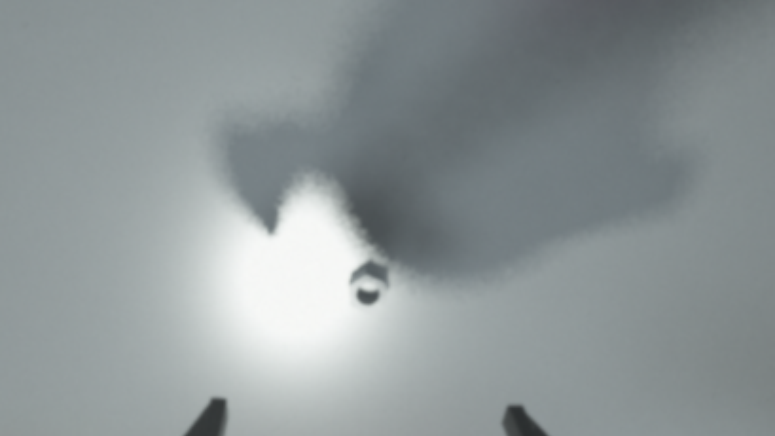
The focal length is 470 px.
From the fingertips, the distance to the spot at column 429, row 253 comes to 0.080 m.
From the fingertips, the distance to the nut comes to 0.067 m.
